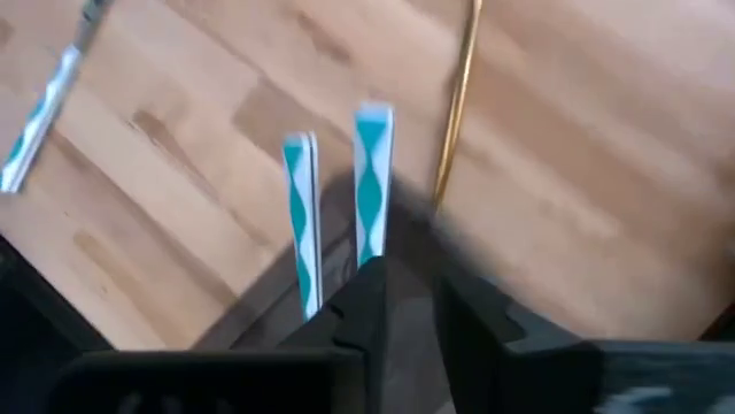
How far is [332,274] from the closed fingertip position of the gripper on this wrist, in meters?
0.140

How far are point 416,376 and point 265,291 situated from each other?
0.112 metres

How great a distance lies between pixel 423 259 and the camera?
231 mm

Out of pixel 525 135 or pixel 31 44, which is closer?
pixel 525 135

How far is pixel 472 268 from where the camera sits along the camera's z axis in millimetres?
226

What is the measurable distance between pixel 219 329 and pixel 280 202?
0.324 ft

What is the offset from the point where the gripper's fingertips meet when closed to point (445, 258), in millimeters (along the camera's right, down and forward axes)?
(33, 13, 120)

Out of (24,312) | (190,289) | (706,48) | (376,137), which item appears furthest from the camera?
(24,312)

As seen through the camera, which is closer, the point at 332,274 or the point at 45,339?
the point at 332,274

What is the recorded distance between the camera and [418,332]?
232 millimetres

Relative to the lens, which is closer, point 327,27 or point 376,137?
point 376,137

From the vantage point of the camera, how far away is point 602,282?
214 millimetres

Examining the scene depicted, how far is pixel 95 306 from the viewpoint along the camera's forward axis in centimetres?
27.5

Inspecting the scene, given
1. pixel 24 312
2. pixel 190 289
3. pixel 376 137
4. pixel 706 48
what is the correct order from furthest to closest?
pixel 24 312
pixel 190 289
pixel 706 48
pixel 376 137

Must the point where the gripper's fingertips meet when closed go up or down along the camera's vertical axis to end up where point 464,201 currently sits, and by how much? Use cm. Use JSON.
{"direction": "up", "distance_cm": 2.2}

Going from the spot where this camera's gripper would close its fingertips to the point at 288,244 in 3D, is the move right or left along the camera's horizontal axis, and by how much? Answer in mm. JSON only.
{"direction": "left", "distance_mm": 67}

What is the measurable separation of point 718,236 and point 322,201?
229 mm

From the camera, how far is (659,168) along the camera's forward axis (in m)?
0.208

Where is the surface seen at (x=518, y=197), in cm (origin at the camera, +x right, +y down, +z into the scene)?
(8.6, -0.6, 22.2)

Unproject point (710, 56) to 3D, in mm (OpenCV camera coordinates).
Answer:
(185, -83, 203)

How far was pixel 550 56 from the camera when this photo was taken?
0.218 meters

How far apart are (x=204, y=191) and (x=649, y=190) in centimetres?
27.9

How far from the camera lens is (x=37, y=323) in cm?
28.1

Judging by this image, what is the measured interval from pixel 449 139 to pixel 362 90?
64 mm

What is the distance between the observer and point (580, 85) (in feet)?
0.706

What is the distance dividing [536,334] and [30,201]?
1.210ft

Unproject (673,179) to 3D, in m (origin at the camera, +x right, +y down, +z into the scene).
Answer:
(0.168, -0.015, 0.207)
